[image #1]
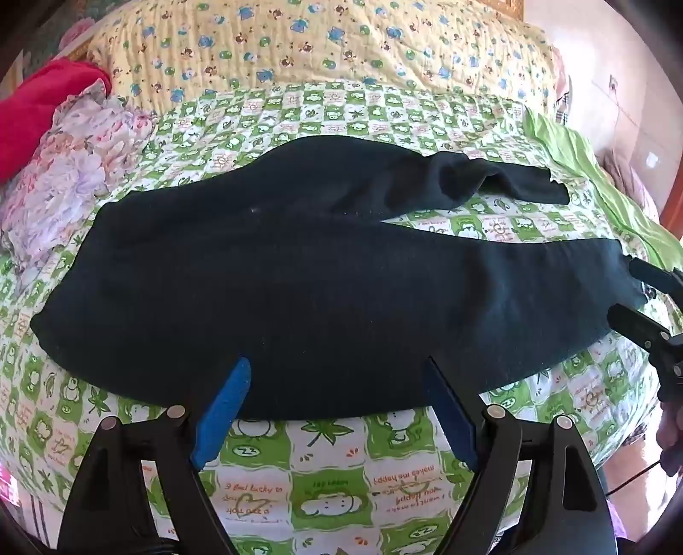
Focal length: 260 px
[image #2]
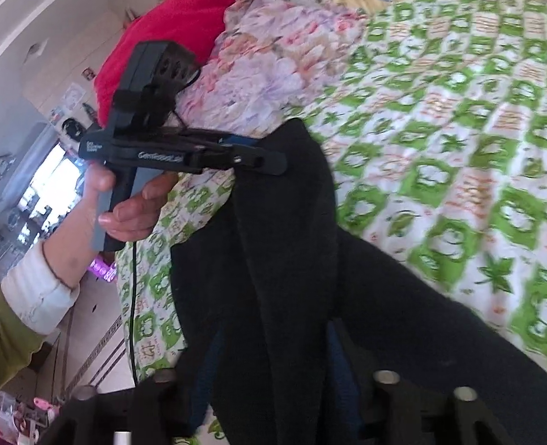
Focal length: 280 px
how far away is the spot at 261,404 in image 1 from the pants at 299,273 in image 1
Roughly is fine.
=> 9 centimetres.
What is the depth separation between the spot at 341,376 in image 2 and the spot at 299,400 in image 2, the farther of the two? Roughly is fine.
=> 3 centimetres.
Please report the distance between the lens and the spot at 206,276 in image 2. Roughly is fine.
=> 24 centimetres.
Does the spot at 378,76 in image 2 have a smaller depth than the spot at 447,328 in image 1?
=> No.
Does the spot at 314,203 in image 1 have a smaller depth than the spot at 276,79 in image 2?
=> Yes.
